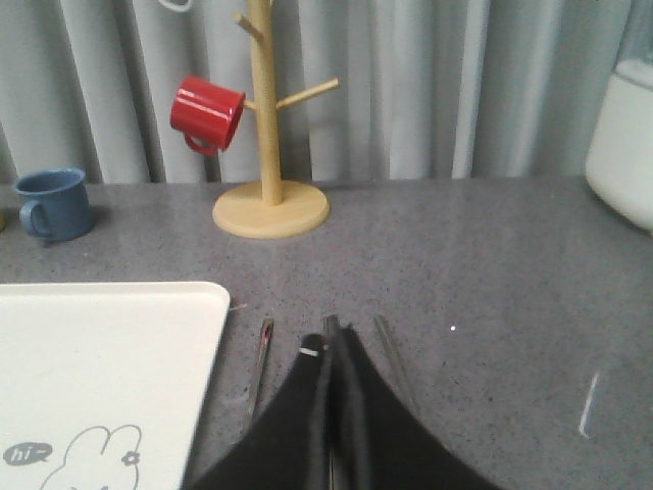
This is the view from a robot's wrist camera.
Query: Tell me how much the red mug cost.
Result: Can't tell from the photo.
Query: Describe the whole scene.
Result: A dark grey tabletop holds a wooden stand with a red mug hanging from it, a blue mug, and several thin stick-like objects. A white board or tray with a simple line drawing and the word "hi" lies at the left, and part of a white rounded object shows at the right. A pale grey curtain hangs behind, and a dark gripper reaches in from the bottom.
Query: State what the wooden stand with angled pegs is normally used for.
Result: It is normally used for hanging mugs.
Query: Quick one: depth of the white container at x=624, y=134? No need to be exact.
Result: 55 cm.
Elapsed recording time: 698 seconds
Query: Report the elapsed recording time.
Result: 698 seconds
